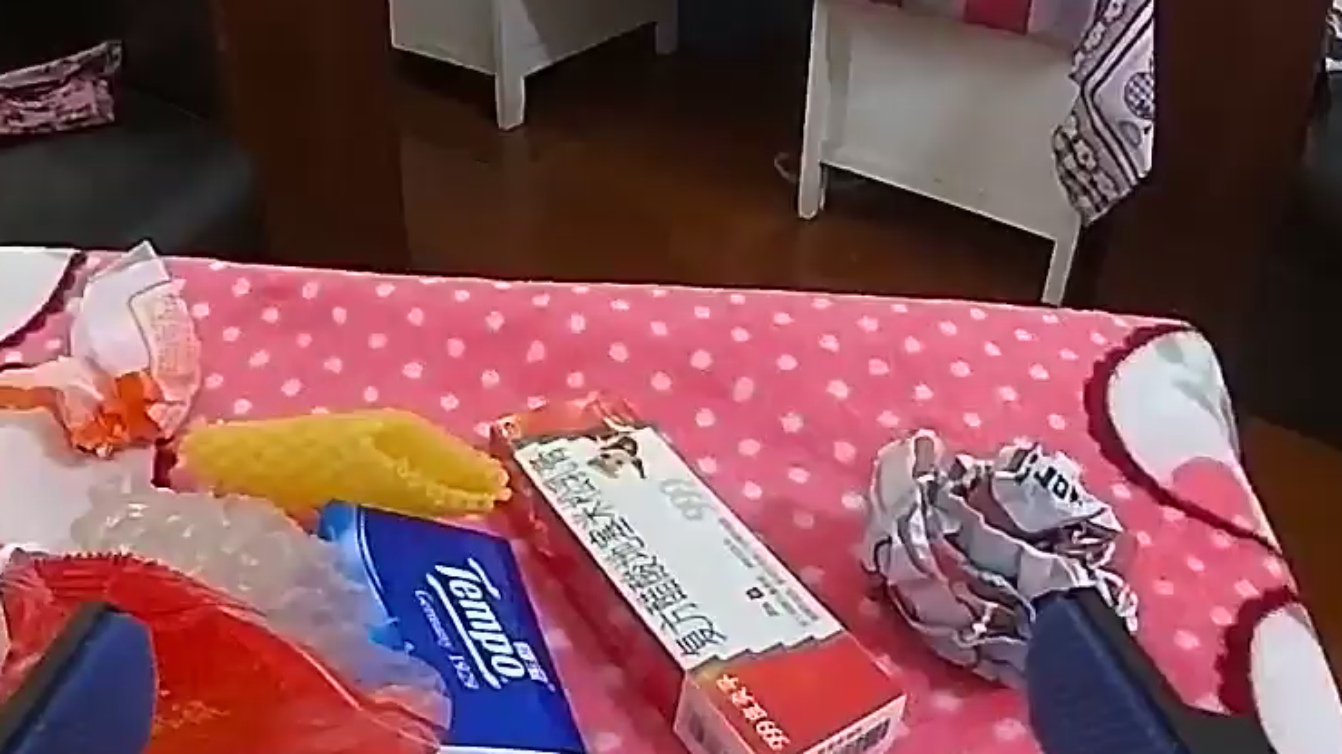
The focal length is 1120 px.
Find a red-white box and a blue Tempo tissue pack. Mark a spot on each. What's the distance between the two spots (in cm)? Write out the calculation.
Red-white box: at (771, 693), depth ≈ 24.3 cm
Blue Tempo tissue pack: at (450, 586), depth ≈ 26.0 cm
Difference across the image ≈ 7.8 cm
Depth difference = 26.0 - 24.3 = 1.7 cm
Straight-line distance = sqrt(difference across the image^2 + depth difference^2) = sqrt(7.8^2 + 1.7^2) = 8.0 cm
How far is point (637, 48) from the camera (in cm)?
205.5
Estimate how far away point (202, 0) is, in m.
0.841
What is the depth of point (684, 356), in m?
0.373
